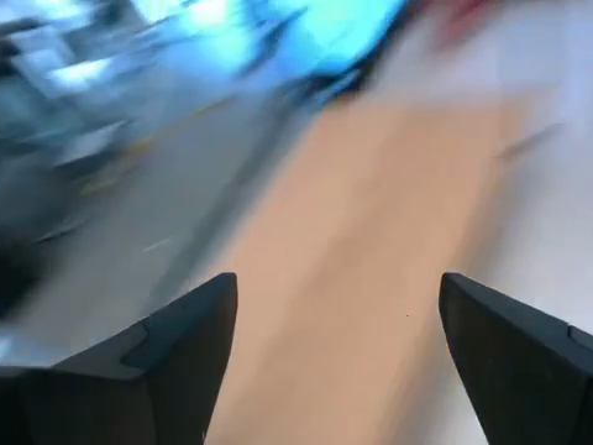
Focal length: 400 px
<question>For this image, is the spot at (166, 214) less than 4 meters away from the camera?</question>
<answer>Yes.</answer>
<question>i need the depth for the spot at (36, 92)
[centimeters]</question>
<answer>That's 249.7 centimeters.</answer>
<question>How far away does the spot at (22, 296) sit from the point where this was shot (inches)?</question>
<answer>I'd say 89.8 inches.</answer>
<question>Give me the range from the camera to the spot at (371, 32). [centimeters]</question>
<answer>The depth is 52.1 centimeters.</answer>
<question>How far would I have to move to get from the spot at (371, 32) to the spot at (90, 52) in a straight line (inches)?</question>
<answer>About 105.7 inches.</answer>
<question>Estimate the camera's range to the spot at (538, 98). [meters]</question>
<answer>Close to 0.352 meters.</answer>
